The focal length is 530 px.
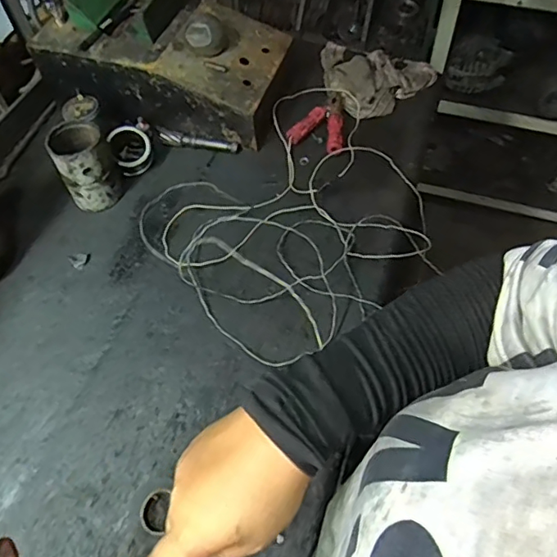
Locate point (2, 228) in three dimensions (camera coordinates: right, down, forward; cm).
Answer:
(-35.6, -6.5, 68.0)

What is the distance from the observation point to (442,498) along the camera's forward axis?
24.3 centimetres

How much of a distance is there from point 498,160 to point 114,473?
1325 millimetres

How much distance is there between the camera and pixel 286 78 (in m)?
0.786

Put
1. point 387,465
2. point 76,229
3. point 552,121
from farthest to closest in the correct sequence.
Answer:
point 552,121 → point 76,229 → point 387,465

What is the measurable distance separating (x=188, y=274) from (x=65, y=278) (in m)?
0.162

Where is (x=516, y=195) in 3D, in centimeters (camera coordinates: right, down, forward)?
(70.3, -24.6, 152.9)

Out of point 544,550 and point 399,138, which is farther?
point 399,138

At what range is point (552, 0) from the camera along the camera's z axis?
1038mm

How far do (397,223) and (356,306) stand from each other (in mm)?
136

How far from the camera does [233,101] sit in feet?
2.332

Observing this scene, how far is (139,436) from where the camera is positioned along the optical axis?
1.870 ft

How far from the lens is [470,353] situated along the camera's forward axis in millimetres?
352

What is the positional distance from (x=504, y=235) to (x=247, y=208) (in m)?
1.165

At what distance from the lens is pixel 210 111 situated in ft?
2.412

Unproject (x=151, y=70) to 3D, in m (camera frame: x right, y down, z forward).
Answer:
(-0.174, -0.284, 0.707)

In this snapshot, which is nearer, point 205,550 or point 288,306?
point 205,550

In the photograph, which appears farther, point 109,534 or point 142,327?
point 142,327

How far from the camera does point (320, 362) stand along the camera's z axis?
34.1cm

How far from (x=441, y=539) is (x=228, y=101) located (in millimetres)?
610

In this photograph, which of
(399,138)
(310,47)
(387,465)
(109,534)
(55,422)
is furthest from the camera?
(310,47)

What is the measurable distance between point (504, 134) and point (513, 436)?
134.0 centimetres

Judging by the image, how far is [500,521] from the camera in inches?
8.60
